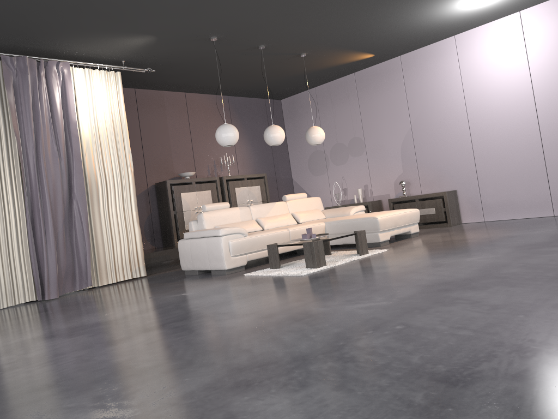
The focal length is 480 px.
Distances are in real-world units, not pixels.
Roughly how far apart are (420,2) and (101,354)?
18.1 feet

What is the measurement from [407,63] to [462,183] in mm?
2269

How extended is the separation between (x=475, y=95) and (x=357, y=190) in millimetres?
2787

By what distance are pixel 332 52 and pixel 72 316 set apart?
548cm

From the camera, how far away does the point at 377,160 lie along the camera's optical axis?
29.2 ft

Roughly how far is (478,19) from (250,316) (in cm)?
603

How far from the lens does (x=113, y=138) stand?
6491mm

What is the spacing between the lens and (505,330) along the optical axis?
83.0 inches

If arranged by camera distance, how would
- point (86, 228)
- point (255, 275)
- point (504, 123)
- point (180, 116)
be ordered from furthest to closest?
point (180, 116) → point (504, 123) → point (86, 228) → point (255, 275)

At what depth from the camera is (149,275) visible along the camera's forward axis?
265 inches

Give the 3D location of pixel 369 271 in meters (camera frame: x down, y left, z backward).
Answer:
(0.76, -0.80, -4.26)

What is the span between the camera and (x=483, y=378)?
164cm

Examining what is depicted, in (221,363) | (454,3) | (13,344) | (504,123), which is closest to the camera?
(221,363)

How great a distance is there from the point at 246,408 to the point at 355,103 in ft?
26.3

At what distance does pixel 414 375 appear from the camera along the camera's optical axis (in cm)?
175

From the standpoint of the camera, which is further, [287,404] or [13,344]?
[13,344]

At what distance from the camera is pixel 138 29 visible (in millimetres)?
5736

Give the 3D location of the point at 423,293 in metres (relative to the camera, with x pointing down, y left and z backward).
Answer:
(0.69, -0.92, -3.07)

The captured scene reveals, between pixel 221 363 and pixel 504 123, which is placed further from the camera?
pixel 504 123

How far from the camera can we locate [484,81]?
7.43m

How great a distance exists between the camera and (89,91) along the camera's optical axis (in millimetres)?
6346

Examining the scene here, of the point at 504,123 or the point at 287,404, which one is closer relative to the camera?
the point at 287,404

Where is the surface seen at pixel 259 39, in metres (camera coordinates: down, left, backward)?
(-2.01, 0.27, -6.65)
